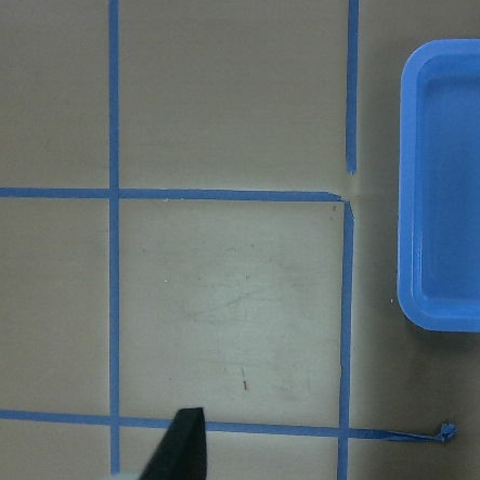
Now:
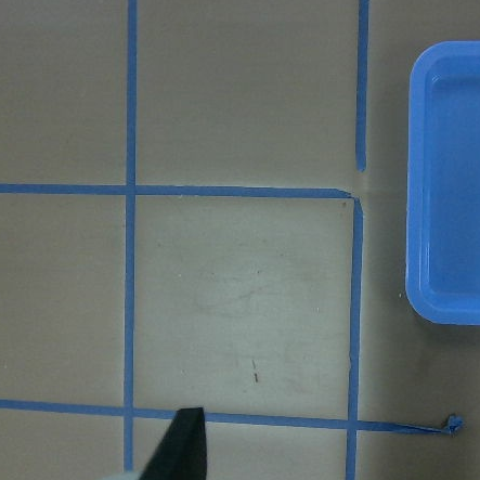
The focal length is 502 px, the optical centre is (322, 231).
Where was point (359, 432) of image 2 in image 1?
[350, 440]
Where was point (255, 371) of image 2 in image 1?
[244, 378]
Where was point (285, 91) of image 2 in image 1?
[273, 91]
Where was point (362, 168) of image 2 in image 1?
[352, 170]
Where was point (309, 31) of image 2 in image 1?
[297, 29]
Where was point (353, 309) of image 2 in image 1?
[344, 315]
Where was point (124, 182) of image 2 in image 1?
[107, 185]
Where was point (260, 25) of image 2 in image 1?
[246, 22]
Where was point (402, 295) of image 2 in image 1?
[394, 300]
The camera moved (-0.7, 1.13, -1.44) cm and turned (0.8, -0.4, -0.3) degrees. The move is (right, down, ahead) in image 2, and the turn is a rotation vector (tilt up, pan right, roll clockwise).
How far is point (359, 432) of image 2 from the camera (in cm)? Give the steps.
Match in image 1: (350, 440)
Lens distortion: small
Corrected for the turn = (350, 440) rotated by (-0.8, 0.4, 0.3) degrees = (353, 449)
Parallax in y = 449 - 432 = 17 px
Pixels from centre = 449 - 231 = 218 px
Depth = (focal length * move down - pixels from centre * move ahead) / parallax = (502 * 1.13 - 218 * (-1.44)) / 17 = (567.26 - (-313.92)) / 17 = 881.18 / 17 = 51.8 cm
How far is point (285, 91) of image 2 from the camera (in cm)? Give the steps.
Match in image 1: (273, 91)
Lens distortion: small
Corrected for the turn = (273, 91) rotated by (-0.8, 0.4, 0.3) degrees = (277, 98)
Parallax in x = 277 - 285 = -8 px, too small to triangulate
Estimated depth ≈ 51.3 cm
